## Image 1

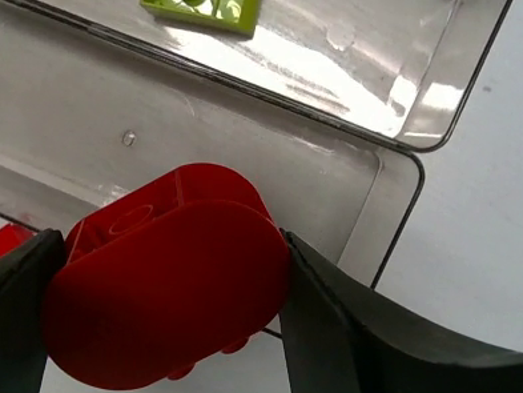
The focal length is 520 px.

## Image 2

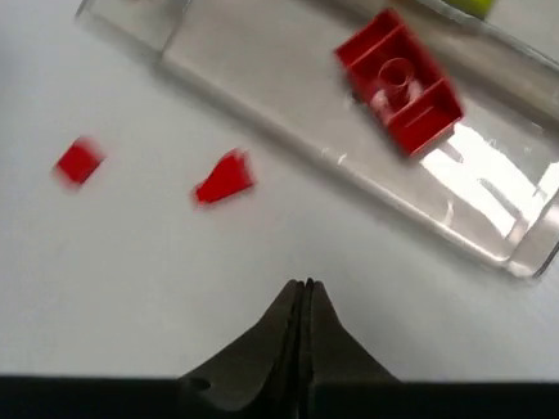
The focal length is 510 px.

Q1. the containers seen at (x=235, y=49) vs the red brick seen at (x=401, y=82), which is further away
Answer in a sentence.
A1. Comparing how far the containers seen at (x=235, y=49) and the red brick seen at (x=401, y=82) are from the camera, the farther is the containers.

